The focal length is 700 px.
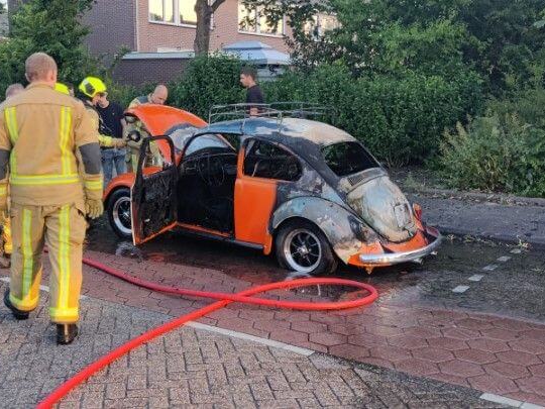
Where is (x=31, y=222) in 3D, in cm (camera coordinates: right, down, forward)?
(-160, 12, 465)

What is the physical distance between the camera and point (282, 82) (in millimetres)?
12793

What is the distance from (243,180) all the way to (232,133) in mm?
530

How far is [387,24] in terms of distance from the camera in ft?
43.7

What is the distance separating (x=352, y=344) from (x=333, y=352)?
22 cm

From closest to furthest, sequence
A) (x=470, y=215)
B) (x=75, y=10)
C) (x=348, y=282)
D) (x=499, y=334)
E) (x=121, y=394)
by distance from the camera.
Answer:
(x=121, y=394) < (x=499, y=334) < (x=348, y=282) < (x=470, y=215) < (x=75, y=10)

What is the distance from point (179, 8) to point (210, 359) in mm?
24304

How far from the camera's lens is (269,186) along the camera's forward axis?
6813 mm

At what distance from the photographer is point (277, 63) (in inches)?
736

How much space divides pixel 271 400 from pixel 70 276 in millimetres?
1644

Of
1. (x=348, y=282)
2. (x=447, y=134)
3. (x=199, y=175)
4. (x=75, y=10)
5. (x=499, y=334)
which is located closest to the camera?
(x=499, y=334)

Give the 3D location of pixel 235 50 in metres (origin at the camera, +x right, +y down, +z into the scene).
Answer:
(-1.02, -4.23, 19.35)

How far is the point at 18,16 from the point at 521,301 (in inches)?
455

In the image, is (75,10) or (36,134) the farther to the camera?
(75,10)

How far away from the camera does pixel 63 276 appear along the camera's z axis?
4625 millimetres

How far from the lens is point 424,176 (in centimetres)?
1150

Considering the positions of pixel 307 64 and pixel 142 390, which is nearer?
pixel 142 390

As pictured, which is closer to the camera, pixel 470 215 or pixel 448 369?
pixel 448 369

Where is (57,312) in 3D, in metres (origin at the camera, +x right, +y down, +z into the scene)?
(-1.42, 0.71, 4.60)

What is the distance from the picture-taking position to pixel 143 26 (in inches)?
1008

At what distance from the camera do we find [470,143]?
10.3m

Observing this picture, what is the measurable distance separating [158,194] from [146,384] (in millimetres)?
3237

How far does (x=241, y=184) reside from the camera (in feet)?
22.9
